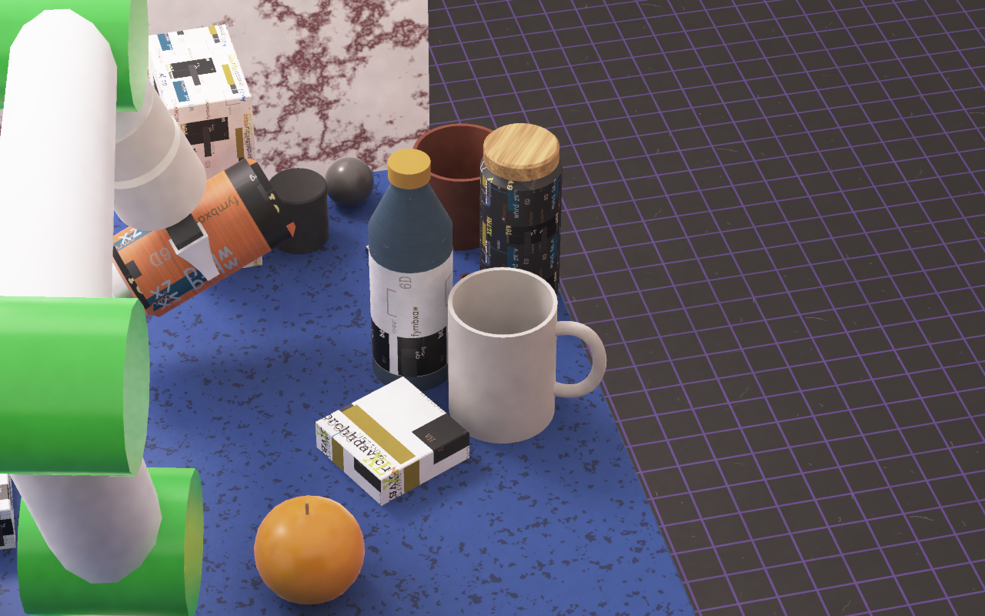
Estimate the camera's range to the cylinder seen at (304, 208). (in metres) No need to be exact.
I'd say 2.0 m.
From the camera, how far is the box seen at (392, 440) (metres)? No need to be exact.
About 1.9 m from the camera.
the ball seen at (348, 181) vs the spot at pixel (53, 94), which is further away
The ball seen at (348, 181) sits farther back.
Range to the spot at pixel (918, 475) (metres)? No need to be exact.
Estimated at 2.8 m.
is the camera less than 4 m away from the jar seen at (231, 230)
Yes
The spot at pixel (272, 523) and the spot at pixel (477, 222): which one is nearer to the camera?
It looks like the spot at pixel (272, 523) is nearer.
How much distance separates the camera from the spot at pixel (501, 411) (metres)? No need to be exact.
It's roughly 1.9 m from the lens.
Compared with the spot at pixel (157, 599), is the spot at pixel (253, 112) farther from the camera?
Yes
